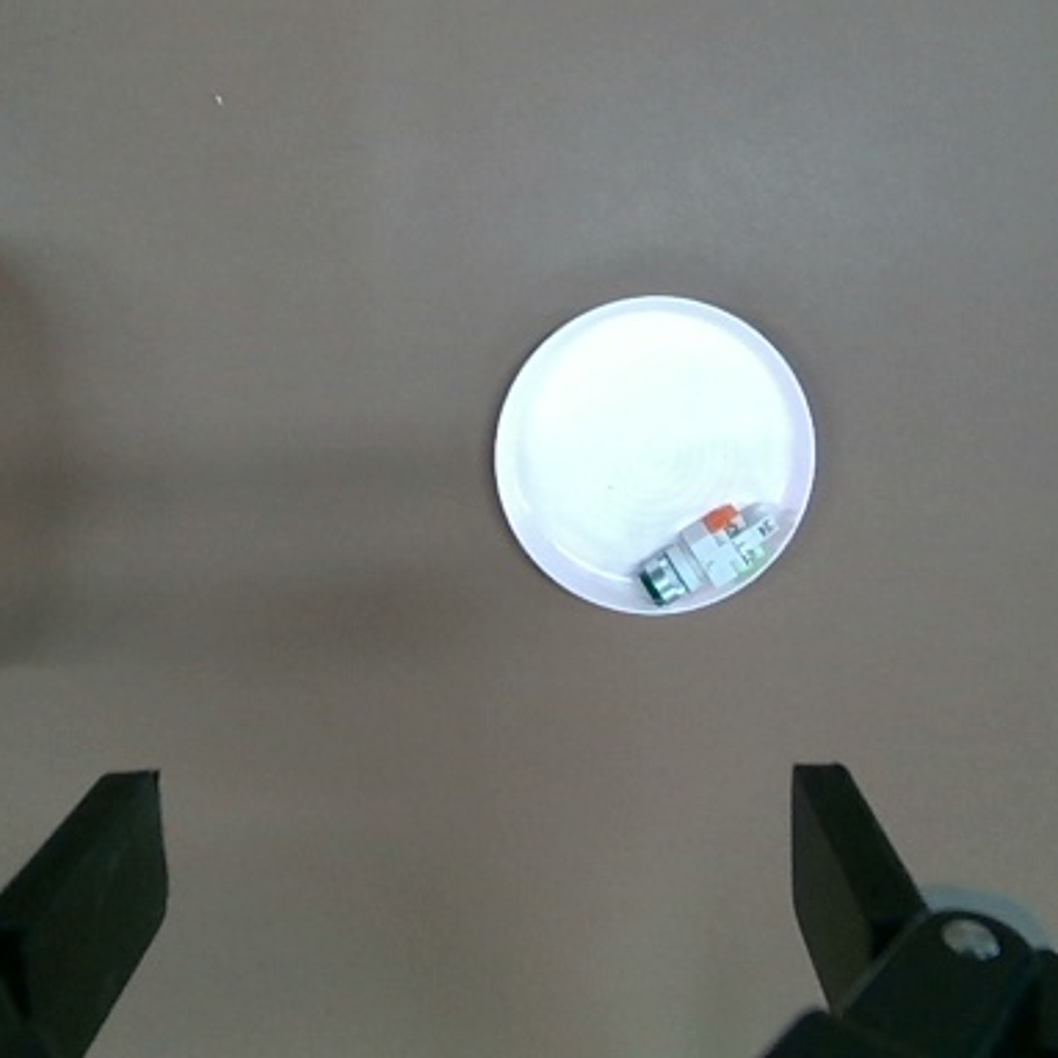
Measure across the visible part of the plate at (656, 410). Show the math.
Actual size: about 18.4 cm
Opposite edges: (654, 296), (654, 614)
Size in the image = 614 - 296 = 318 px
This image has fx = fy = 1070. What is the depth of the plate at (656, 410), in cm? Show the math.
Distance = focal length * actual size / size in the image = 1070 * 18.4 / 318 = 61.9 cm
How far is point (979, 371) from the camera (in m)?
0.630
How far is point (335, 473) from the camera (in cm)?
63.2
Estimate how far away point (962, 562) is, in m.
0.640
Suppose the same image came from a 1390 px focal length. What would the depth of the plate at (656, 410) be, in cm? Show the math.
Distance = focal length * actual size / size in the image = 1390 * 18.4 / 318 = 80.4 cm
